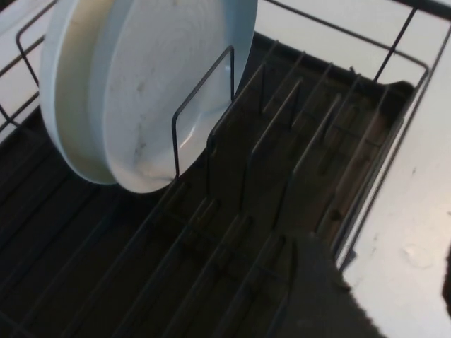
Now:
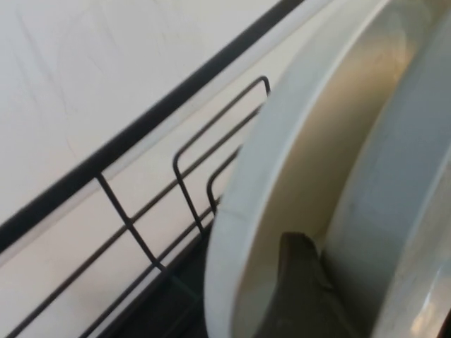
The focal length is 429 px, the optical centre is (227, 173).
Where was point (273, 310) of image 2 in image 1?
on the gripper
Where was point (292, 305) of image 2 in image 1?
on the gripper
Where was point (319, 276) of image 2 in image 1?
on the gripper
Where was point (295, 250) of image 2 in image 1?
on the gripper
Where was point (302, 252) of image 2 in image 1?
on the gripper
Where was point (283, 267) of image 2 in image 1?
on the gripper
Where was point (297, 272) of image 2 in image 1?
on the gripper
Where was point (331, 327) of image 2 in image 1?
on the gripper
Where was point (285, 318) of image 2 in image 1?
on the gripper
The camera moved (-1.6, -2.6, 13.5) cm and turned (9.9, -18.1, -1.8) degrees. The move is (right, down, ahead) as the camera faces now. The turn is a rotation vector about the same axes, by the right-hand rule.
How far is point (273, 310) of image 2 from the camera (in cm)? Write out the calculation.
In image 1: it moves with the camera, so can't triangulate
Estimated depth: about 7.8 cm
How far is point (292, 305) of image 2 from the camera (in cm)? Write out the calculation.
In image 1: it moves with the camera, so can't triangulate
Estimated depth: about 7.9 cm
